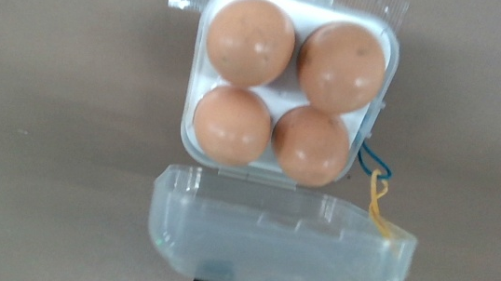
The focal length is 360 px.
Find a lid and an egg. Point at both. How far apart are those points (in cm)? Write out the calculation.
Lid: pixel (227, 230), depth: about 15.0 cm
Egg: pixel (250, 39), depth: about 16.4 cm
Offset across the image: about 8.4 cm
Depth offset = 16.4 - 15.0 = 1.4 cm
Straight-line distance = sqrt(offset across the image^2 + depth offset^2) = sqrt(8.4^2 + 1.4^2) = 8.5 cm
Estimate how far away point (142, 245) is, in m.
0.294
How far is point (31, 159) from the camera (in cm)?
25.2
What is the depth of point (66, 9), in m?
0.203
